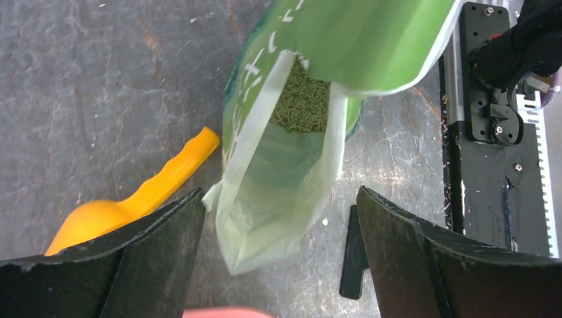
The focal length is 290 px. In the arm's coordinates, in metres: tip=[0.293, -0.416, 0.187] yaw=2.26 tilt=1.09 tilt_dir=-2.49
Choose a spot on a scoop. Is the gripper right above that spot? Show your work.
Scoop: pixel (100, 215)
Where the gripper would land: (269, 209)
Error right in the image: about -0.150 m
Error up in the image: about -0.009 m
Image right, in the arm's axes = (cos(yaw), sin(yaw)) = (cos(2.26), sin(2.26)) = (-0.636, 0.772)
Image up, in the arm's axes = (-sin(yaw), cos(yaw)) = (-0.772, -0.636)
Move = error right * image right + error up * image up = -0.150 * (-0.636, 0.772) + (-0.009) * (-0.772, -0.636) = (0.102, -0.110) m
Target = tip + move = (0.293, -0.416) + (0.102, -0.110) = (0.395, -0.526) m
Length of the move = sqrt(0.102^2 + (-0.110)^2) = 0.150 m
Lined up (within 0.02 m)? 0.150 >= 0.02, so no
